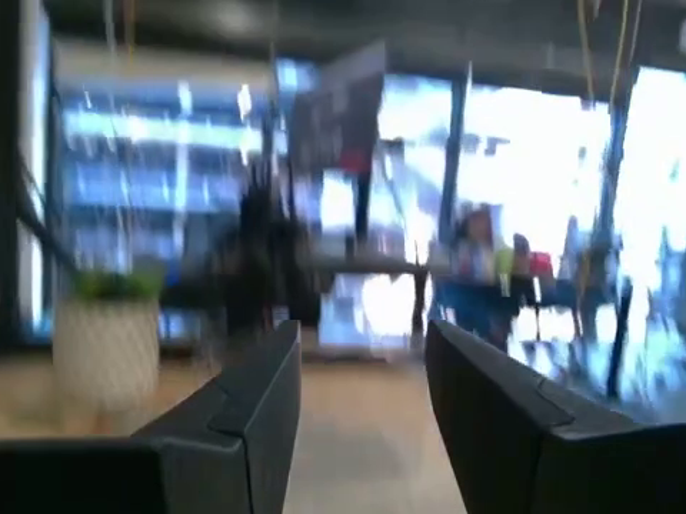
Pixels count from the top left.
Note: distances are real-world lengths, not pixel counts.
The spot at (x=425, y=190) and the spot at (x=297, y=460) are 2.65 m apart.
Seen from the camera, the spot at (x=2, y=290) lies at a depth of 0.66 m.
The straight-line distance between the spot at (x=282, y=226) and the spot at (x=2, y=290) is 0.43 m.
The photo places the spot at (x=623, y=270) at a depth of 3.21 m.
A straight line from the spot at (x=619, y=331) to the spot at (x=648, y=122) would be 1.40 m long.
The camera is separated from the spot at (x=619, y=331) by 3.26 m.
In the depth comparison of the spot at (x=425, y=190) and the spot at (x=297, y=460), the closer one is the spot at (x=297, y=460).
Measured from the camera, the closer of the spot at (x=648, y=122) and the spot at (x=282, y=226) is the spot at (x=282, y=226).
